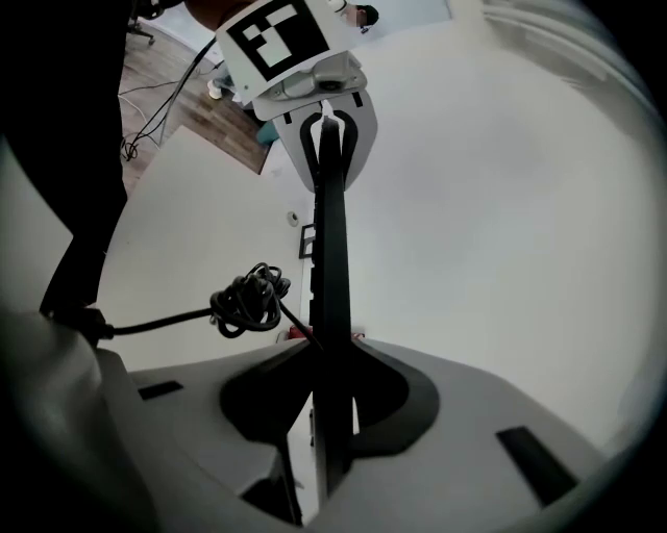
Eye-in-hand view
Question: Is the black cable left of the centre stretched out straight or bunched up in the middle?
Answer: Bunched up in the middle

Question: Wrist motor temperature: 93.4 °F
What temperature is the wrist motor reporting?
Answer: The wrist motor is reporting 93.4 °F.

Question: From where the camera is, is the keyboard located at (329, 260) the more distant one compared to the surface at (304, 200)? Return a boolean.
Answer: false

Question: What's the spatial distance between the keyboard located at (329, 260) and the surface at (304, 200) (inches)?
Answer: Around 29.6 inches.

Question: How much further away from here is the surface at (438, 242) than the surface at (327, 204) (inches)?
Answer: Around 11.3 inches deeper.

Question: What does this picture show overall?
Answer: A fisheye view shows a gripper holding a long, thin black object over a white surface, with a bundled black cable beside it and a wooden floor in the background.

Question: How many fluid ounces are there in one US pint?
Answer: There are 16 US fluid ounces in one US pint.

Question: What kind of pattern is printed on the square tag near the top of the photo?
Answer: It has a black-and-white blocky marker pattern, with white squares inside a black square.

